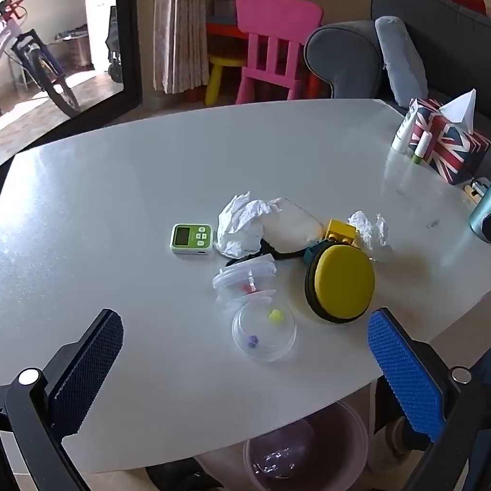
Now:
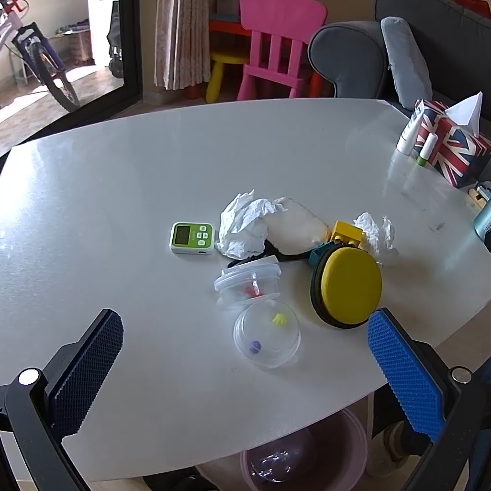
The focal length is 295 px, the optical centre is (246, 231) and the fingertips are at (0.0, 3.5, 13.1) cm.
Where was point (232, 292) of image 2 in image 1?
[230, 289]
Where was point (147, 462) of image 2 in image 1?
[147, 454]
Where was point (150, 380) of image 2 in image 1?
[150, 375]
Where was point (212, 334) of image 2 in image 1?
[211, 331]
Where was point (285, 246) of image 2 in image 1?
[281, 244]
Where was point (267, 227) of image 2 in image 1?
[263, 227]
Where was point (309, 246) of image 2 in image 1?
[305, 245]
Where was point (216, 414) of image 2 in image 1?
[216, 407]
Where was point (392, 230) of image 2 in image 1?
[385, 227]
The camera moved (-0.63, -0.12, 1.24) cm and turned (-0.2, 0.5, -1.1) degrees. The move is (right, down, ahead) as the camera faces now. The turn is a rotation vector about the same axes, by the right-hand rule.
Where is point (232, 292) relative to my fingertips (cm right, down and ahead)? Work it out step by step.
In image 1: (230, 289)
Lens distortion: small
Without the rotation = (230, 289) rotated by (0.2, -0.5, 1.1) degrees = (226, 288)
Disparity in x = 226 - 232 = -6 px, too small to triangulate
Depth by eye ≈ 28.3 cm
Right of the camera = (x - centre x) * depth / focal length = (232 - 246) * 28.3 / 295 = -1.3 cm
Down from the camera = (y - centre y) * depth / focal length = (292 - 231) * 28.3 / 295 = 5.9 cm
From the fingertips = (right, down, depth) - fingertips = (-1.3, 5.9, 28.3) - (0.0, 3.5, 13.1) = (-1.3, 2.4, 15.2) cm
Between the fingers? no
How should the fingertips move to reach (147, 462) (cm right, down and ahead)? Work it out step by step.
In image 1: (147, 454)
Lens distortion: too large to triangulate
Depth by eye ≈ 17.1 cm
Right of the camera ≈ -7.9 cm
Down from the camera ≈ 18.3 cm
From the fingertips = (right, down, depth) - fingertips = (-7.9, 18.3, 17.1) - (0.0, 3.5, 13.1) = (-7.9, 14.8, 4.0) cm
Between the fingers? no
